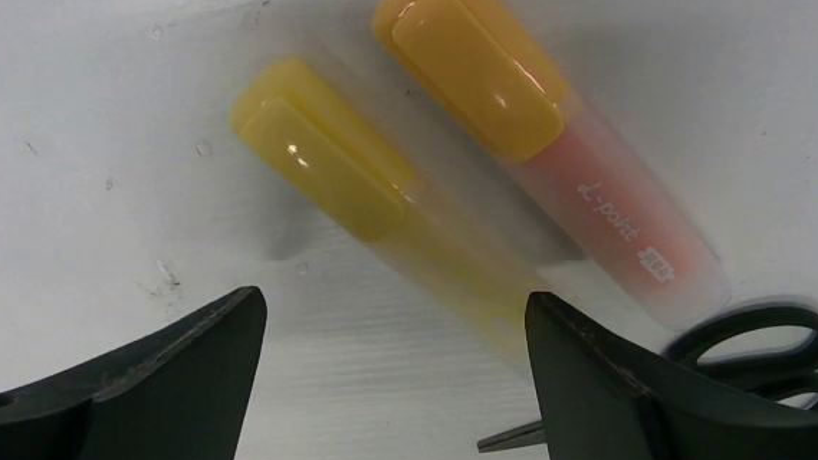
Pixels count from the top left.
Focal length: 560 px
[request] If someone slid the orange-capped pink highlighter at (442, 20) over to the yellow highlighter at (292, 117), would it travel up or down in the frame?
[reply] Down
[request] From the camera's view, does the gripper sit left or right of the scissors?
[reply] Left
[request] Which direction in the image, down or up, should the orange-capped pink highlighter at (442, 20) be moved toward the scissors?
[reply] Down
[request] In terms of the image's left and right, which way does the scissors go to reach the yellow highlighter at (292, 117)?
[reply] Left
[request] Would moving right or moving left take the gripper toward the orange-capped pink highlighter at (442, 20)?
[reply] Right
[request] Moving the scissors so it sits at the orange-capped pink highlighter at (442, 20): farther from the camera, or closer to the camera?
[reply] Closer
